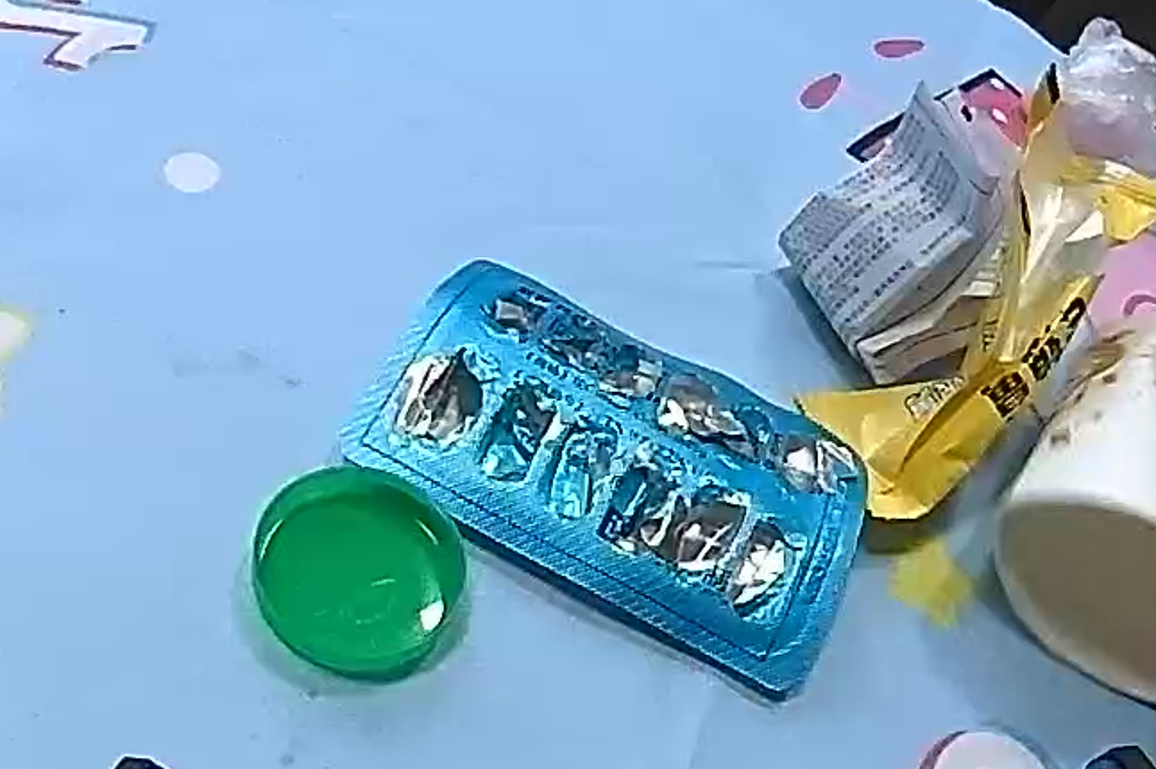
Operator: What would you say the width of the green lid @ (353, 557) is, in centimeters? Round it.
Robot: 4 centimeters
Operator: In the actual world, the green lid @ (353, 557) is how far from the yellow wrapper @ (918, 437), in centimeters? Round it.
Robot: 12 centimeters
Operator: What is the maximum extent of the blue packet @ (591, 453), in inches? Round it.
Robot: 4 inches
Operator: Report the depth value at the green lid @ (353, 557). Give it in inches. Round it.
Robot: 7 inches
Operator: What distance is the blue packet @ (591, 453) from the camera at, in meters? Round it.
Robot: 0.21 meters
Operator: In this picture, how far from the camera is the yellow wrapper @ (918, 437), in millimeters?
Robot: 233 millimeters
